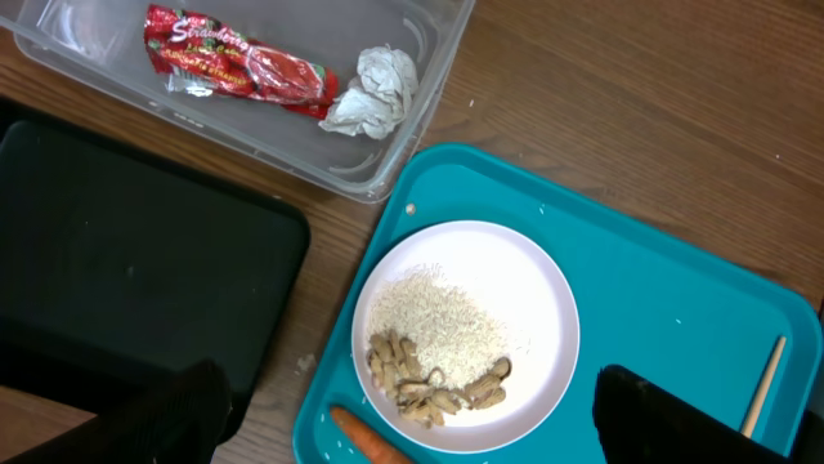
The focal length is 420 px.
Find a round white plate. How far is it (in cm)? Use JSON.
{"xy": [491, 262], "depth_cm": 35.4}
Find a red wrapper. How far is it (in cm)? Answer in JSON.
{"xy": [215, 62], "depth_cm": 31.0}
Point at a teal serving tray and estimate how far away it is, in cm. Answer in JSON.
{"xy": [685, 317], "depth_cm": 37.5}
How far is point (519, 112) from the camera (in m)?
0.370
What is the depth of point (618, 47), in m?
0.381
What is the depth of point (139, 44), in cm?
33.8
